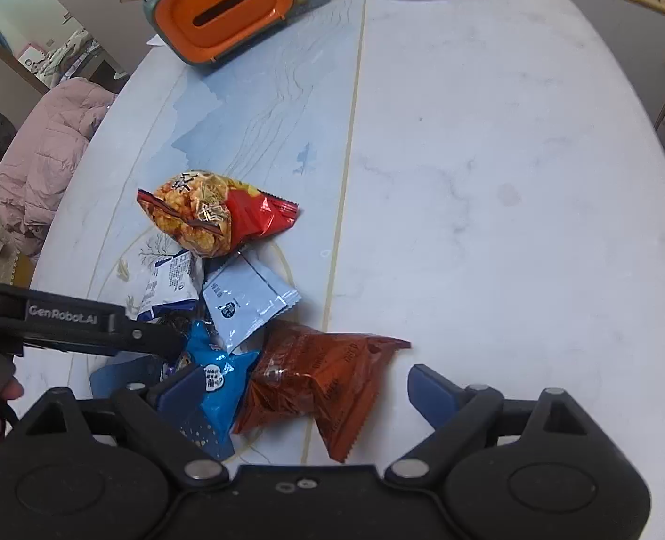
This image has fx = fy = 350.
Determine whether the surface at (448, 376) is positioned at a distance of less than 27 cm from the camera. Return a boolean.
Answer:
True
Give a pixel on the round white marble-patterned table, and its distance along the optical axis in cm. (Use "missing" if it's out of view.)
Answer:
(480, 164), 26 cm
